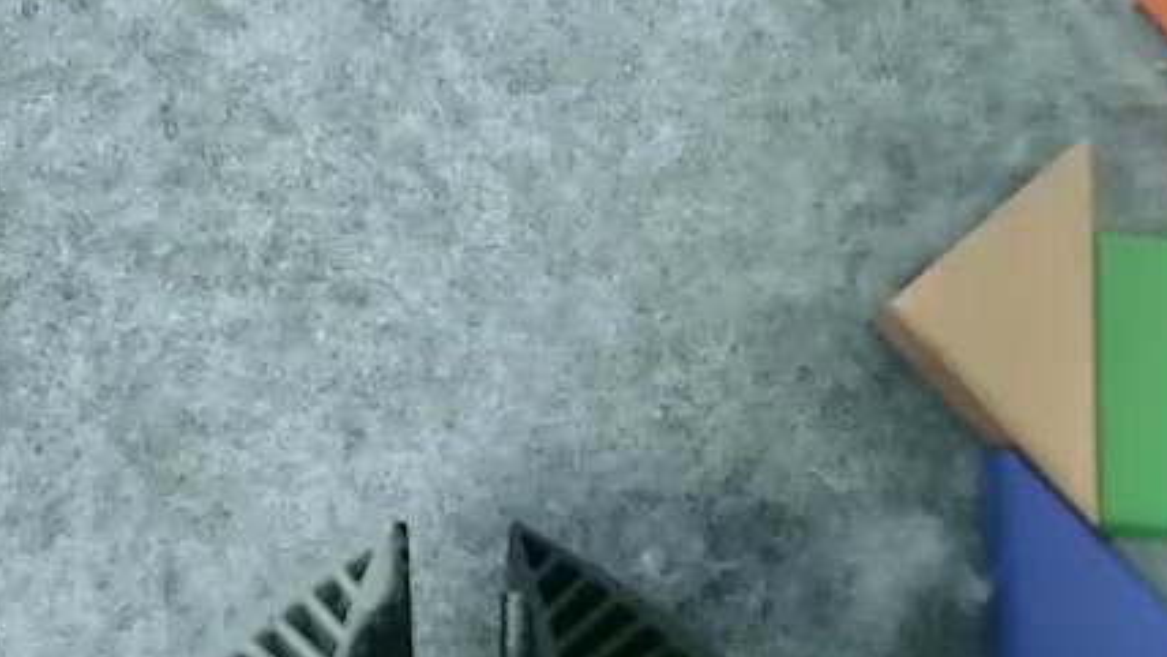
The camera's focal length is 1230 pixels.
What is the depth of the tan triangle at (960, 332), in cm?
14.1
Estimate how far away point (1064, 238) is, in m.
0.148
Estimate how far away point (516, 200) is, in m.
0.161
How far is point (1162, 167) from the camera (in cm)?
16.0
